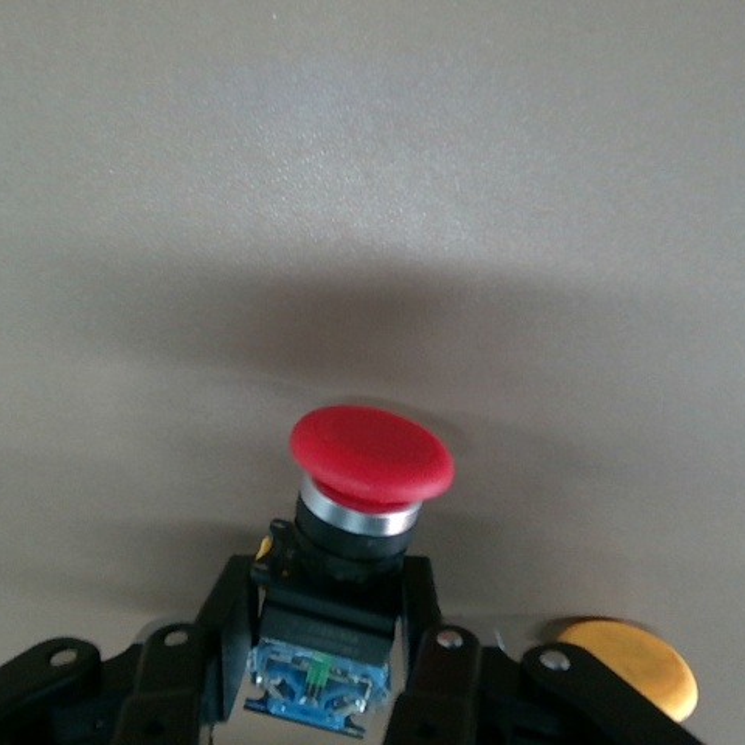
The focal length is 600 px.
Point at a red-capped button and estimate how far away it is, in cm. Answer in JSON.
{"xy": [370, 458], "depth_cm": 13.9}
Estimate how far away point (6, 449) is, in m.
0.18
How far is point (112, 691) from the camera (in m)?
0.11
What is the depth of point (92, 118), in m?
0.16
